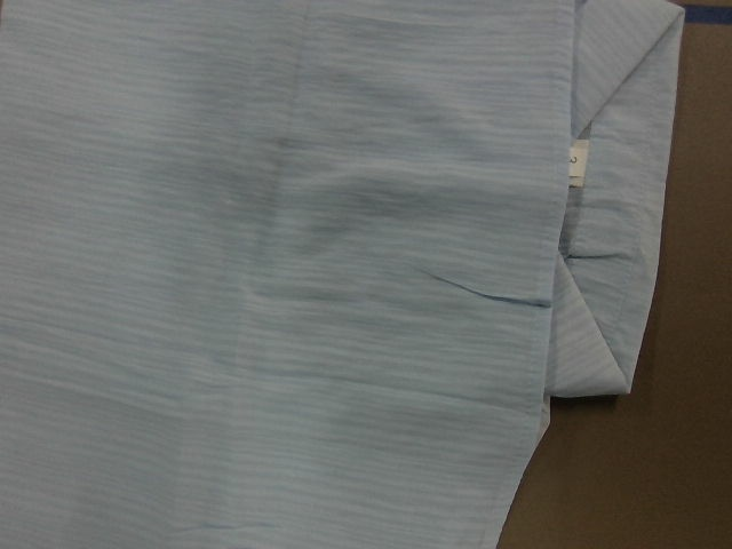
Depth estimate for pixel (229, 142), please. 29.4 centimetres
Depth estimate for pixel (153, 199), please. 29.8 centimetres
Depth estimate for pixel (80, 376), please. 29.0 centimetres
Depth estimate for pixel (180, 416), please. 28.2 centimetres
Depth estimate for pixel (516, 36), please. 28.7 centimetres
Depth estimate for pixel (268, 273), please. 28.4 centimetres
